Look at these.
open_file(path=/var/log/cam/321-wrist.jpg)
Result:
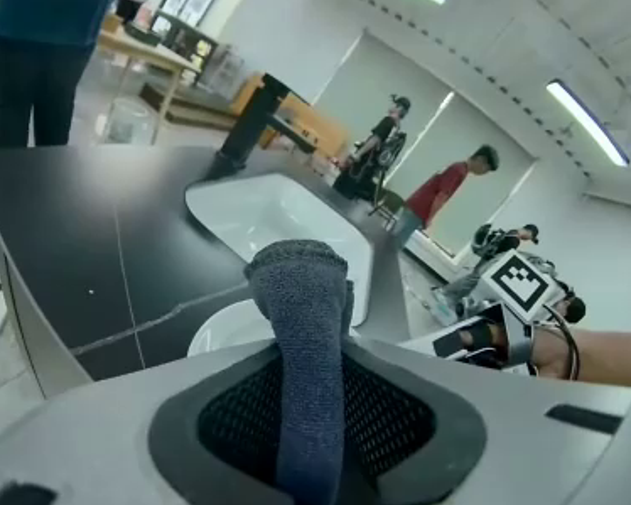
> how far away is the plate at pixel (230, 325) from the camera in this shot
0.6 feet from the camera.
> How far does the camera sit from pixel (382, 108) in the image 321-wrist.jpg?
Roughly 12.2 feet from the viewpoint.
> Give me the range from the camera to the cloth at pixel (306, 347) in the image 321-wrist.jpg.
About 0.3 feet.
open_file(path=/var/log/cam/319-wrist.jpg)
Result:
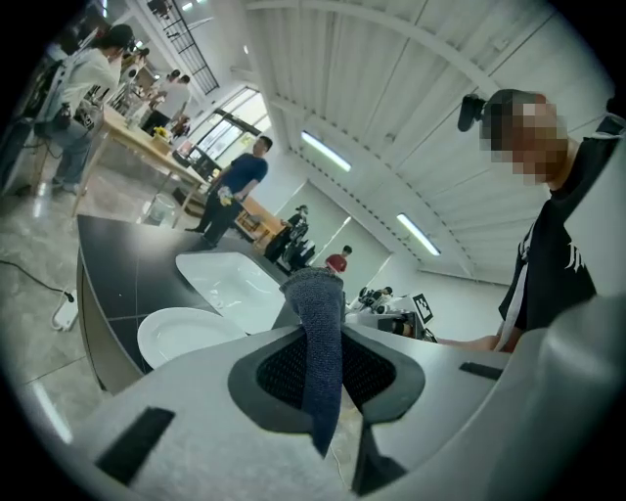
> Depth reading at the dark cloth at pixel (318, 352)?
Close to 0.3 feet.
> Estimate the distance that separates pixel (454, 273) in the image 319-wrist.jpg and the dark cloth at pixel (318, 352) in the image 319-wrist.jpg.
That's roughly 14.7 feet.
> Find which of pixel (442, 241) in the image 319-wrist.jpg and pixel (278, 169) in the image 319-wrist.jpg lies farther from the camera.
Probably pixel (278, 169) in the image 319-wrist.jpg.
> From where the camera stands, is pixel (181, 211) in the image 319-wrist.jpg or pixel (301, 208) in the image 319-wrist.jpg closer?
The closer one is pixel (181, 211) in the image 319-wrist.jpg.
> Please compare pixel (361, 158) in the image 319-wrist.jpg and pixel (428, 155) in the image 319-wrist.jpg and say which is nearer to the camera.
Pretty sure it's pixel (428, 155) in the image 319-wrist.jpg.
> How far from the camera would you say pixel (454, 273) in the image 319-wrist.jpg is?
Roughly 9.5 feet.
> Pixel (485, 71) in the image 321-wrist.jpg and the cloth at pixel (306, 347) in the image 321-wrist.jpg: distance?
Roughly 15.4 feet in a straight line.
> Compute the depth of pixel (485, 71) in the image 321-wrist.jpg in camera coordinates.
Depth: 9.5 feet.
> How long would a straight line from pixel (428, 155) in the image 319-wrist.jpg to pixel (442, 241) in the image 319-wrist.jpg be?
Close to 6.7 feet.
